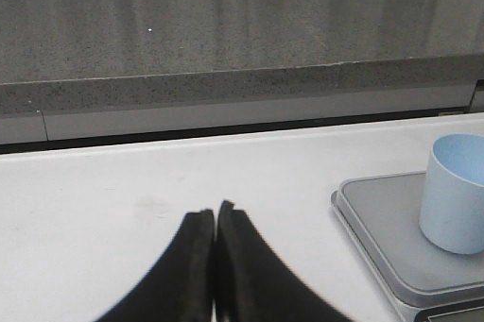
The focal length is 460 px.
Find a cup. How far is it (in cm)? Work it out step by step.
Position in the image: (469, 199)
Endpoints: (460, 253), (479, 135)
Apparent span = sqrt((479 - 460)^2 + (253 - 135)^2) = 120 px
Physical span ≈ 10.0 cm
Depth = focal length * physical span / apparent span = 460 * 10.0 / 120 = 38.3 cm
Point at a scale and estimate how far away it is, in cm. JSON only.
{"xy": [454, 300], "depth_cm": 36.9}
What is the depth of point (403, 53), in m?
0.612
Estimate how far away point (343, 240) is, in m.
0.458
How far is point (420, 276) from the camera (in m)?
0.374
